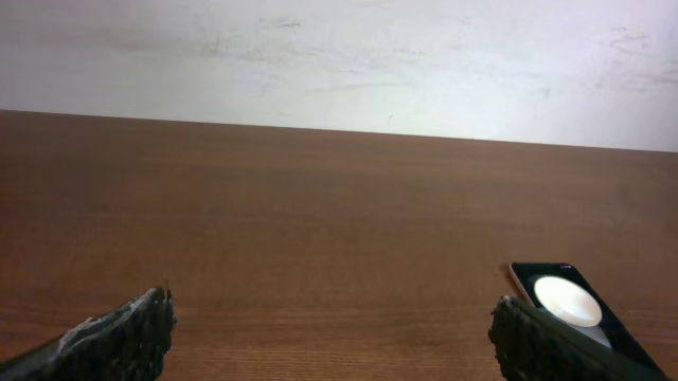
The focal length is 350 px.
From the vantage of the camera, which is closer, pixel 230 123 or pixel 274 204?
pixel 274 204

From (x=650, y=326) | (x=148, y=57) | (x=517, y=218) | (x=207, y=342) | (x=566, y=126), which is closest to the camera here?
(x=207, y=342)

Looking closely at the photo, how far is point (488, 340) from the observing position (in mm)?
284

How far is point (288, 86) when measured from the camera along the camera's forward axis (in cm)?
57.0

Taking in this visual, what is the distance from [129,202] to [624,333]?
51.2 cm

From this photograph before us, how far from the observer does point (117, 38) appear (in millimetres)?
520

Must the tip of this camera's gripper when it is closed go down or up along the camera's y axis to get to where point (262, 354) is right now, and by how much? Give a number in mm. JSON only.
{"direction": "down", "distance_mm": 89}

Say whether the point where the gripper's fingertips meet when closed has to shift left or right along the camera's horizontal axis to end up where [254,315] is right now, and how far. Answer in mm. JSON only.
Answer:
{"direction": "left", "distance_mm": 70}

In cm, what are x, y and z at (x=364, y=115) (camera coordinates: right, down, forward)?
(4.3, -13.2, 60.3)

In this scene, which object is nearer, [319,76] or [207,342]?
[207,342]

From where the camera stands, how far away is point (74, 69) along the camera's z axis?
0.540m

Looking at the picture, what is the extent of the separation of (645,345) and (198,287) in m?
0.390

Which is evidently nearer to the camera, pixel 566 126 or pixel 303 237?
pixel 303 237

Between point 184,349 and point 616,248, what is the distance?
1.533 feet

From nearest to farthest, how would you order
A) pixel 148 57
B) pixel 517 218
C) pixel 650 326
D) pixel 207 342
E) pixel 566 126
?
pixel 207 342, pixel 650 326, pixel 517 218, pixel 148 57, pixel 566 126

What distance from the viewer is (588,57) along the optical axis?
1.859 ft

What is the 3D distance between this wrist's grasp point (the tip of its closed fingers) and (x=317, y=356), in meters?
0.190

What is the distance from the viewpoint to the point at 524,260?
0.370 metres

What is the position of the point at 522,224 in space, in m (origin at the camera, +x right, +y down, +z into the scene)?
(0.227, 0.042, 0.426)

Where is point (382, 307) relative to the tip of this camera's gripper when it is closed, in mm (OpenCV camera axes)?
(39, 69, 209)

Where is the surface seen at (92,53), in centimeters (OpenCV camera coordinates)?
(-38.5, -21.4, 52.9)

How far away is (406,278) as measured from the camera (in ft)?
1.098

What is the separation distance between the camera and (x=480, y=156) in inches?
22.81

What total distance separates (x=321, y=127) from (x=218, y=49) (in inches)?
8.10

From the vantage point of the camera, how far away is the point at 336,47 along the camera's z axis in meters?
0.541

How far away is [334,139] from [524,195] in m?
0.305

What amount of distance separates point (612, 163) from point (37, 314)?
2.645 feet
